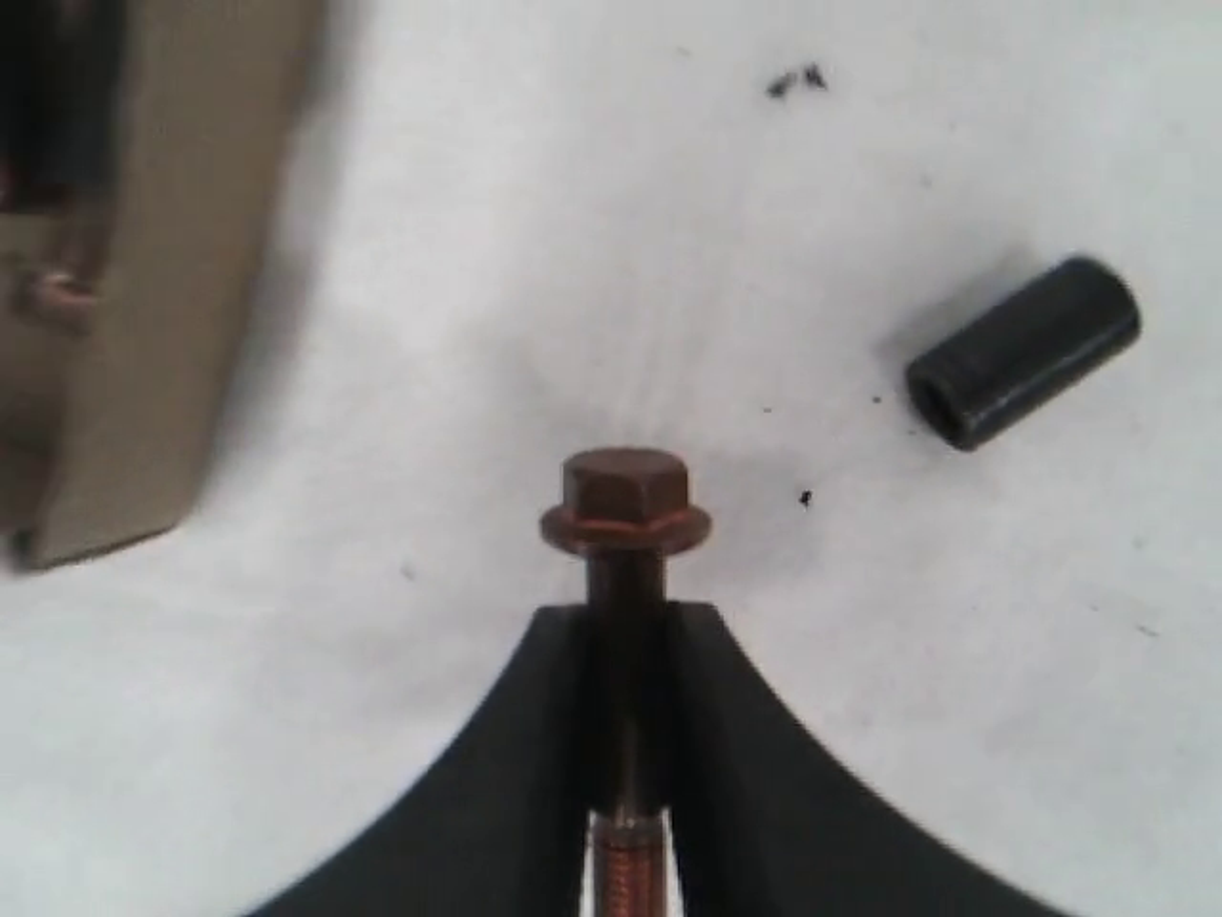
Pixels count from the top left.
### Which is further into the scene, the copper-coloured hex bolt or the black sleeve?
Between the copper-coloured hex bolt and the black sleeve, the more distant from the lens is the black sleeve.

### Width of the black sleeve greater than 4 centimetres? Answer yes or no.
no

